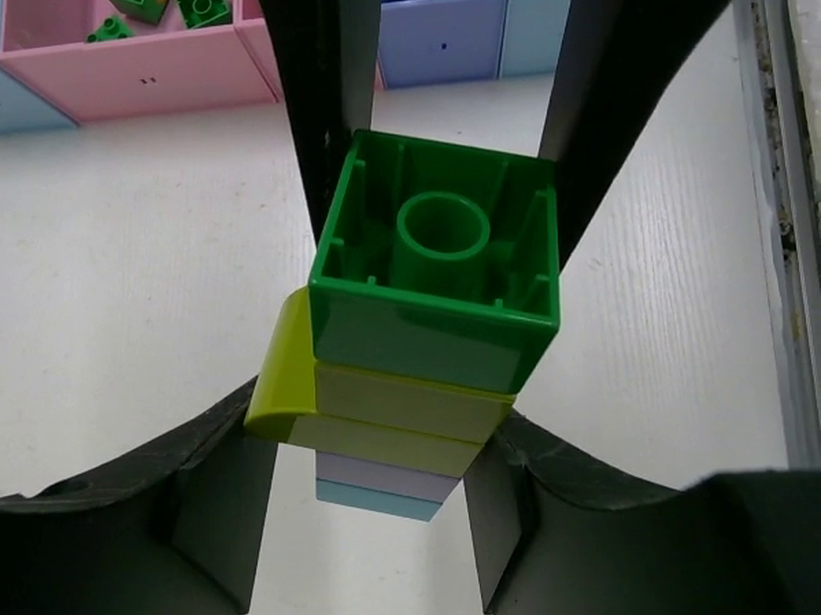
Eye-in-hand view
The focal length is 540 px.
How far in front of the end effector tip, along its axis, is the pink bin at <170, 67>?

approx. 9.8 in

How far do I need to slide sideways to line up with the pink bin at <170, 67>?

4.9 in left

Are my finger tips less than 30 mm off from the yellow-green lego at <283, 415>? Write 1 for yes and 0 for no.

0

